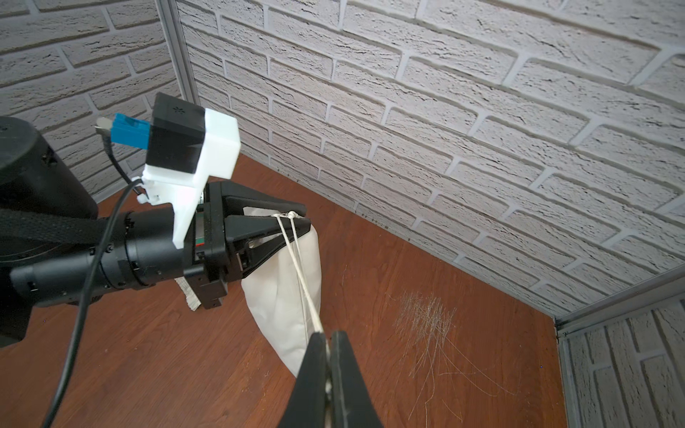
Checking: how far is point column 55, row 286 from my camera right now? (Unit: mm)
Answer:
167 mm.
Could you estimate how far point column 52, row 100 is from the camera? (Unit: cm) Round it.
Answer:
50 cm, roughly.
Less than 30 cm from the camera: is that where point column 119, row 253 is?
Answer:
Yes
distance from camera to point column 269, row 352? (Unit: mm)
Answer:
Close to 459 mm.
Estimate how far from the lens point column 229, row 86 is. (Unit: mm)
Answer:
Roughly 696 mm from the viewpoint.
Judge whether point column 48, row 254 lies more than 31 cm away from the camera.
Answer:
No
